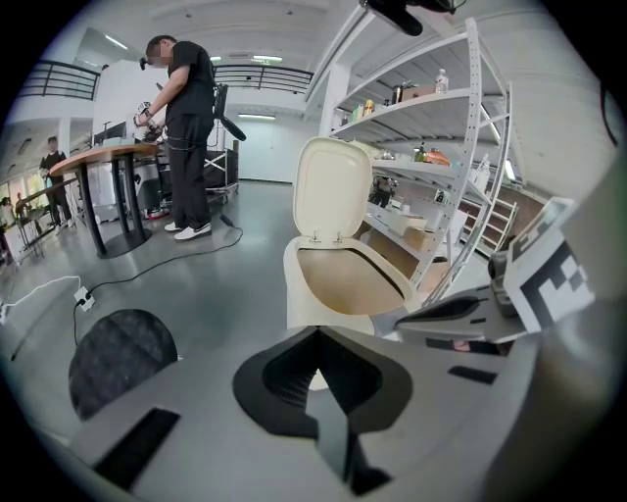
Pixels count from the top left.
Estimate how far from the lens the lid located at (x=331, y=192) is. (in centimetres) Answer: 33.5 centimeters
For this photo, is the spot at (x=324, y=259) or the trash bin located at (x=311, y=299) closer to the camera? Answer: The trash bin located at (x=311, y=299)
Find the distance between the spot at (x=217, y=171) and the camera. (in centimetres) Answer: 173.6 centimeters
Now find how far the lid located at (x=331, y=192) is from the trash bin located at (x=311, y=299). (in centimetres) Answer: 25.9 centimeters
